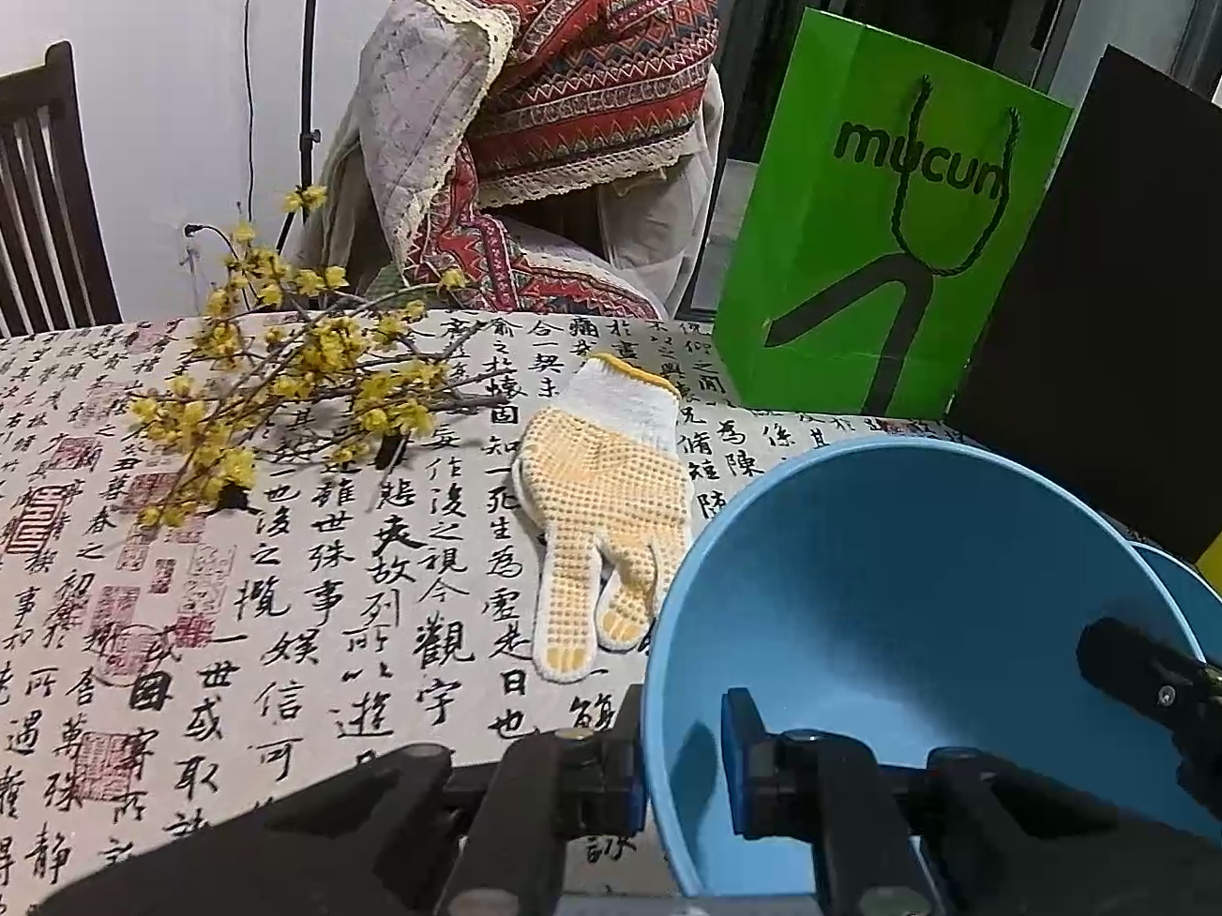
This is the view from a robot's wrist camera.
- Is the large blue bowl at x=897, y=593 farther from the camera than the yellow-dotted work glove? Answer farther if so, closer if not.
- closer
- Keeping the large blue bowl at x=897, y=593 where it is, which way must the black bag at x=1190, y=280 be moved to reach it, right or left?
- left
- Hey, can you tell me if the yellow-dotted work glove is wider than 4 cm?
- yep
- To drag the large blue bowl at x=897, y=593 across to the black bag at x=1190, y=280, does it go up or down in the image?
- up
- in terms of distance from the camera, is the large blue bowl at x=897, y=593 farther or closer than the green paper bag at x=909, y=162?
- closer
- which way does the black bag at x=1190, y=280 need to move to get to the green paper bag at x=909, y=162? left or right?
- left
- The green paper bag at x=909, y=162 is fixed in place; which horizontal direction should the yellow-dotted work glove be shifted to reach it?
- right
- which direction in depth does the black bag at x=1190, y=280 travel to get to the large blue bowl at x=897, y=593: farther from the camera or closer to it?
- closer
